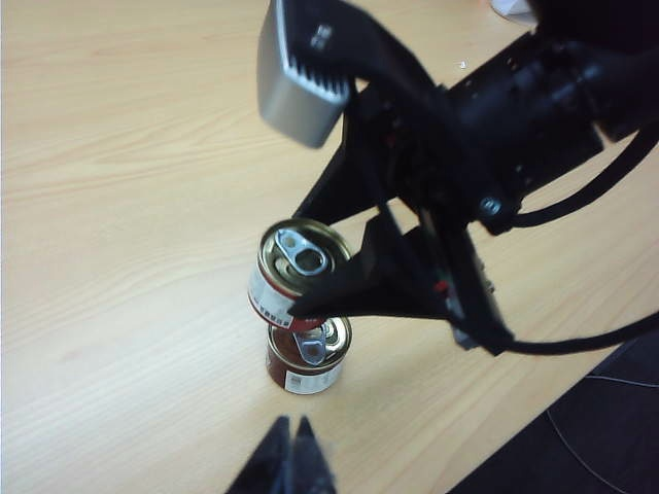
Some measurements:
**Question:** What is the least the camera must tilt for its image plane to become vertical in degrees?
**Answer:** 46

